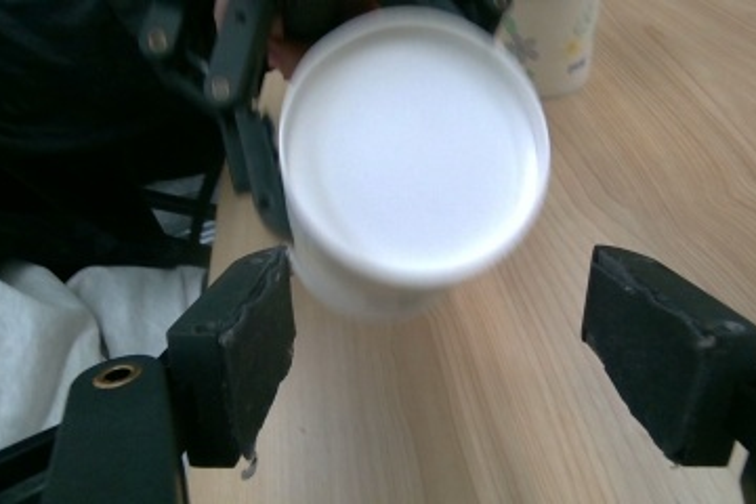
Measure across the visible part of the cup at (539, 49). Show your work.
Actual span ≈ 5.1 cm
Edge pixels: (509, 49), (591, 49)
Span in the image = 591 − 509 = 82 px
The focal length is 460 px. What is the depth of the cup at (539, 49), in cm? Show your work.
Distance = focal length × actual span / span in the image = 460 × 5.1 / 82 = 28.6 cm
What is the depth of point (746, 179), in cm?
23.4
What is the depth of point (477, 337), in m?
0.225
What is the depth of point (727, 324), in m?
0.066
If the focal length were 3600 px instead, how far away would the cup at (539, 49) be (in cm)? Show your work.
Distance = focal length × actual span / span in the image = 3600 × 5.1 / 82 = 223.9 cm
